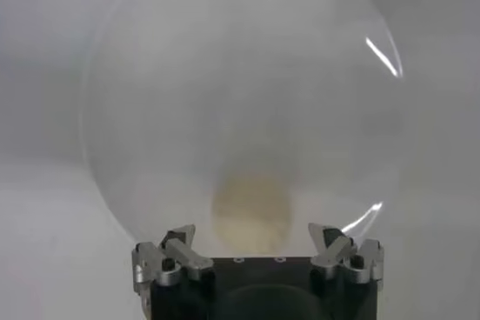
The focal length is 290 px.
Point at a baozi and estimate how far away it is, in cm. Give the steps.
Location: (252, 210)
Edges: (211, 213), (291, 213)
Size in pixels = 291 - 211 = 80 px
Actual size ~ 8.4 cm
Depth = focal length * actual size / size in pixels = 290 * 8.4 / 80 = 30.4 cm
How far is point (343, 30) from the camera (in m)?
0.289
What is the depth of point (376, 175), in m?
0.319
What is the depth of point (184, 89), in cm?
26.5
